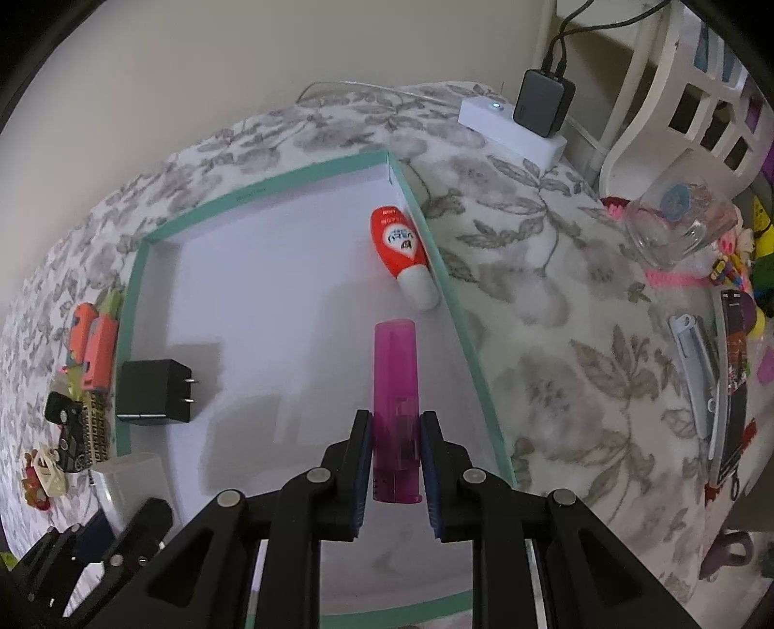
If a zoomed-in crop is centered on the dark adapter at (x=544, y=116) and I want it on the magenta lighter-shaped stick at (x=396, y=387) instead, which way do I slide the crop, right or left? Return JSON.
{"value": "left"}
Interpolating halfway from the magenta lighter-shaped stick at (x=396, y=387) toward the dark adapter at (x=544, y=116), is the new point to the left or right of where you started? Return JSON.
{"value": "right"}
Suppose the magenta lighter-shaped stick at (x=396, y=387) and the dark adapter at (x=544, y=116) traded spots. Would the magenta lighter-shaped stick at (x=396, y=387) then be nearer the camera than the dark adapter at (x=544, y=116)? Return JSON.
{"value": "no"}
